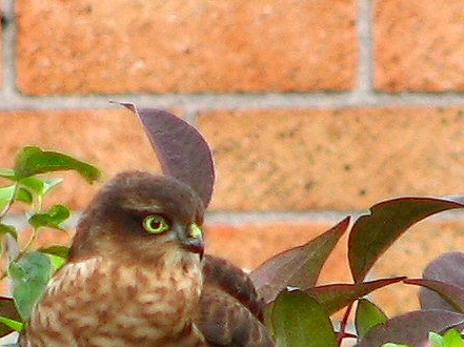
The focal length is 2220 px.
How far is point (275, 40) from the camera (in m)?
1.55
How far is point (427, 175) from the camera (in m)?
1.55
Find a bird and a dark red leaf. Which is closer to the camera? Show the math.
Bird: pixel (140, 319), depth: about 117.3 cm
Dark red leaf: pixel (391, 227), depth: about 103.6 cm
Depths: 103.6 < 117.3
Answer: dark red leaf
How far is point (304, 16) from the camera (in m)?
1.54
